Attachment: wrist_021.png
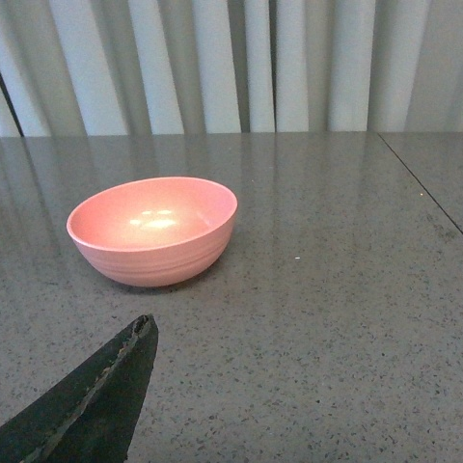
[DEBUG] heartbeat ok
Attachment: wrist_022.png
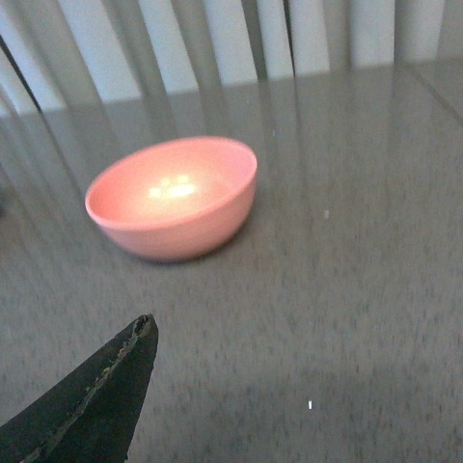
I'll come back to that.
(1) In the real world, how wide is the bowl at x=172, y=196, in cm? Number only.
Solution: 11.7
